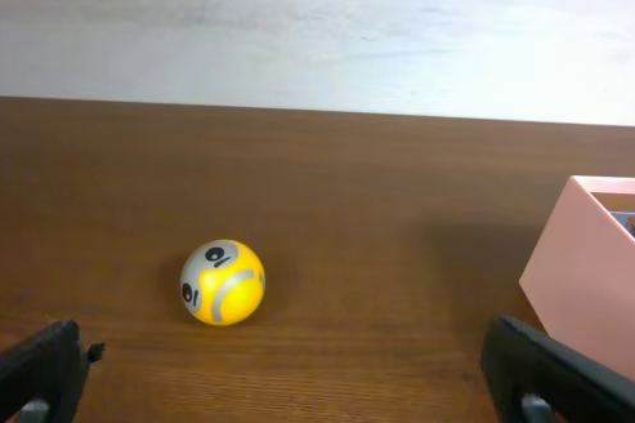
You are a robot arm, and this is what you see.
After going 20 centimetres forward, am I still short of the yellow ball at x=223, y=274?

no

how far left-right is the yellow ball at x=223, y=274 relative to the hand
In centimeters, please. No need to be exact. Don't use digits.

left: four centimetres

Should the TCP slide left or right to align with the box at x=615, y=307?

right

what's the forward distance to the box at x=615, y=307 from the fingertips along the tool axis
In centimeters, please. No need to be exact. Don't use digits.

eleven centimetres

